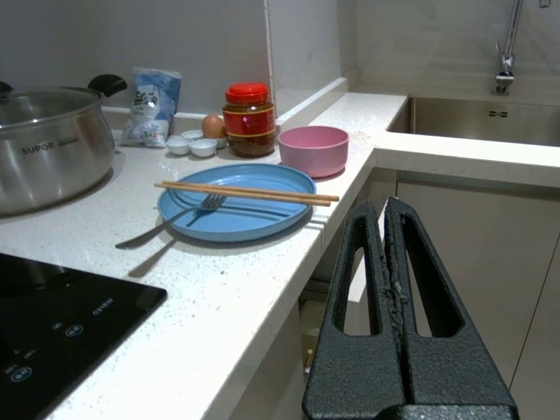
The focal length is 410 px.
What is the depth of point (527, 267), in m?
0.82
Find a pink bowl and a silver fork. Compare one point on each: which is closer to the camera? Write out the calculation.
Pink bowl: at (313, 150), depth ≈ 60.3 cm
Silver fork: at (170, 222), depth ≈ 47.1 cm
Depths: 47.1 < 60.3
Answer: silver fork
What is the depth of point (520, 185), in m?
0.74
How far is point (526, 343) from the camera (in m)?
0.92
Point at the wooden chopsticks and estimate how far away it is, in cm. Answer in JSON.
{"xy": [248, 192], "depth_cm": 51.9}
